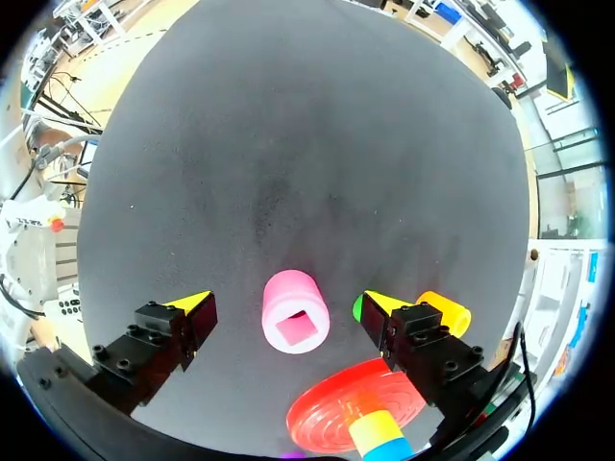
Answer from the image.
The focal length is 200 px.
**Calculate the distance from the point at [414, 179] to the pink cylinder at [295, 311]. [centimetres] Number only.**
14.2

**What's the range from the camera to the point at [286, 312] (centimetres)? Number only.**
8.8

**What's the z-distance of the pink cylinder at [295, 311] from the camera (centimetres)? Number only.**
8.9

